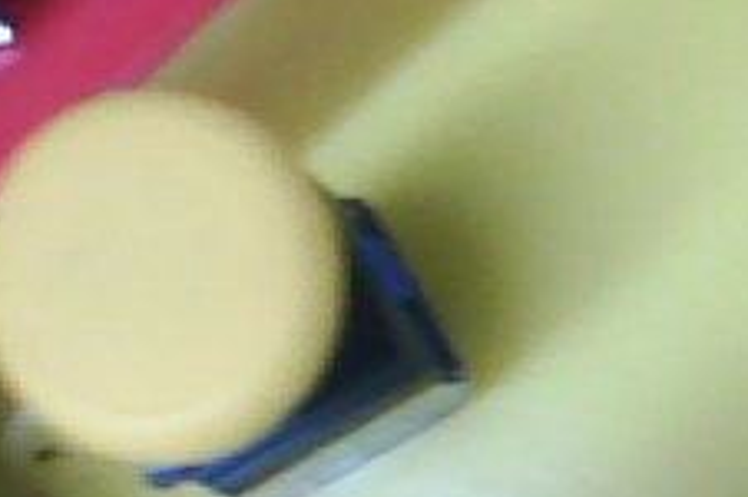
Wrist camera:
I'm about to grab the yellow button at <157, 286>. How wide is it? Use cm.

The yellow button at <157, 286>: about 3.9 cm.

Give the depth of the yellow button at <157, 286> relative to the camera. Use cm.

I'd say 16.3 cm.

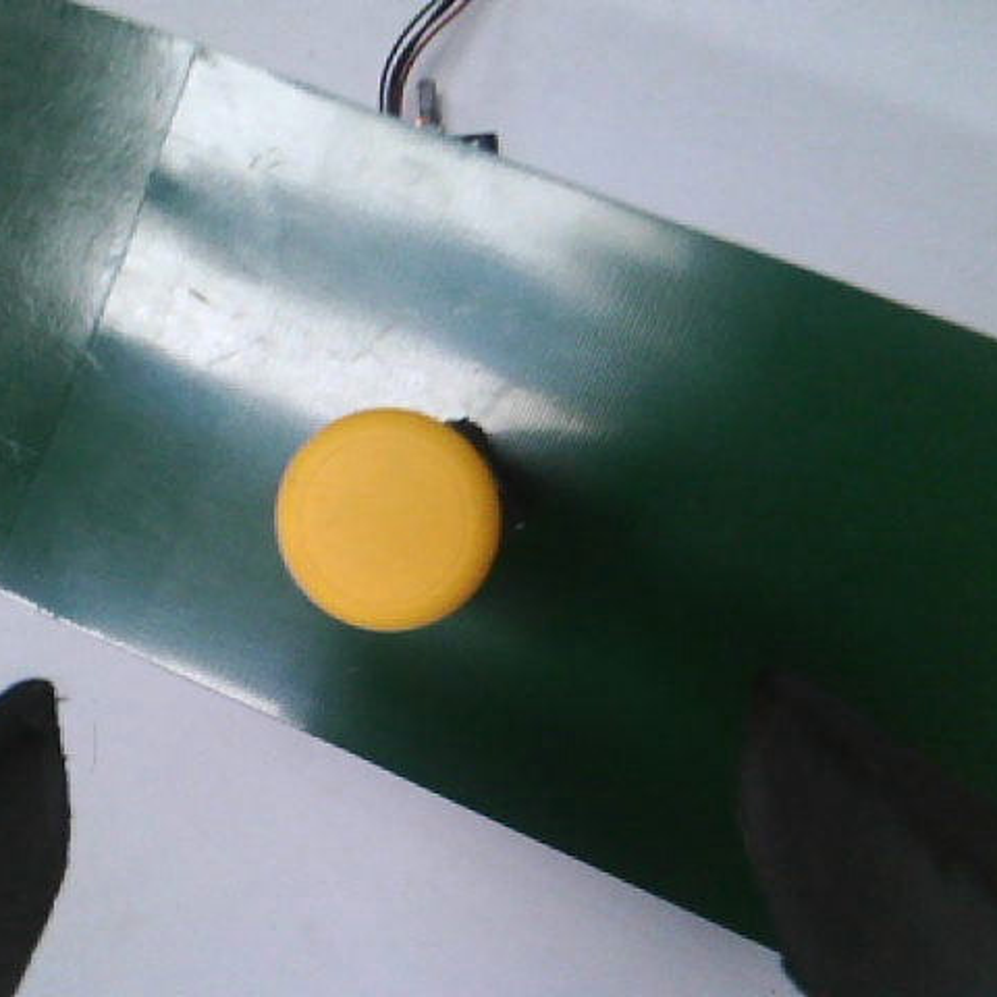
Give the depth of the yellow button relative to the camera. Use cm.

I'd say 14.3 cm.

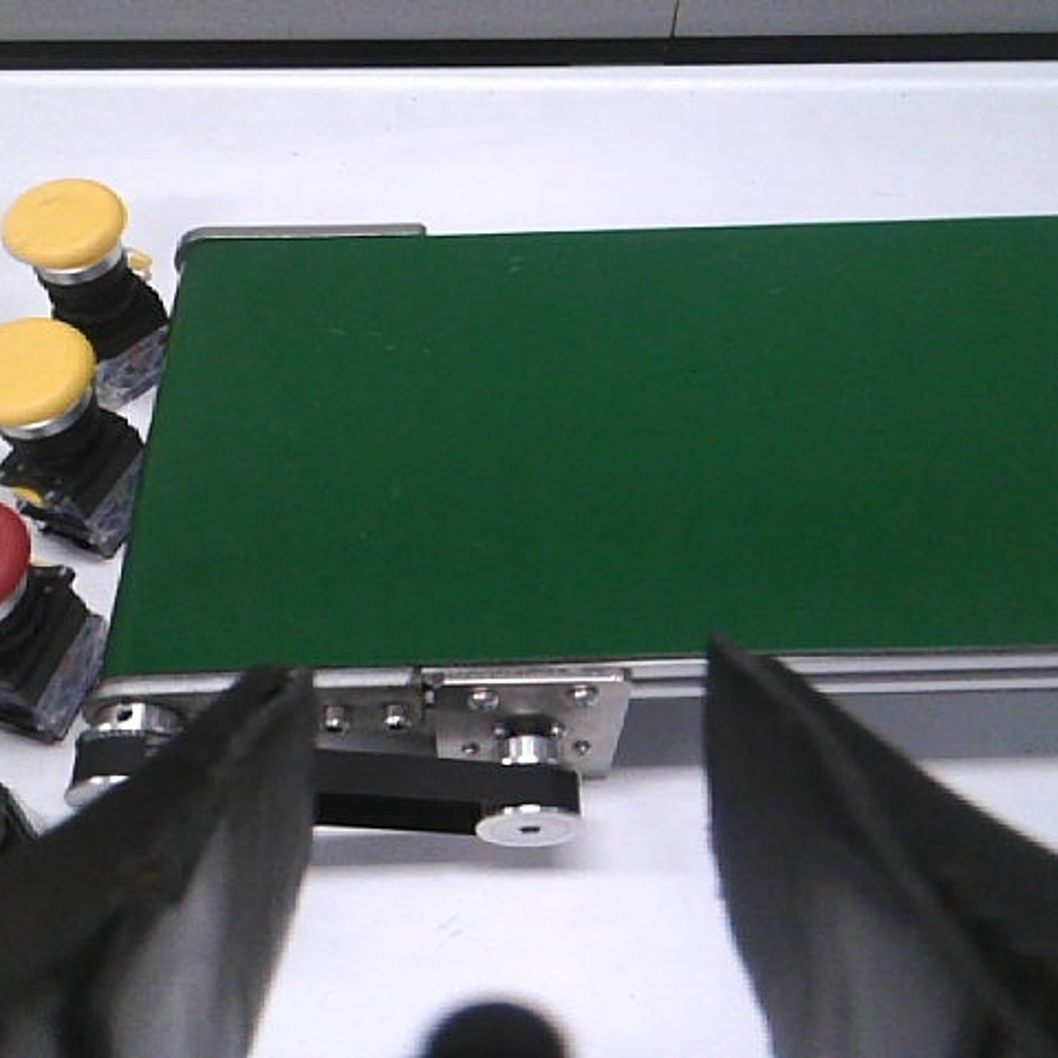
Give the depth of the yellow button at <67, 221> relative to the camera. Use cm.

I'd say 34.5 cm.

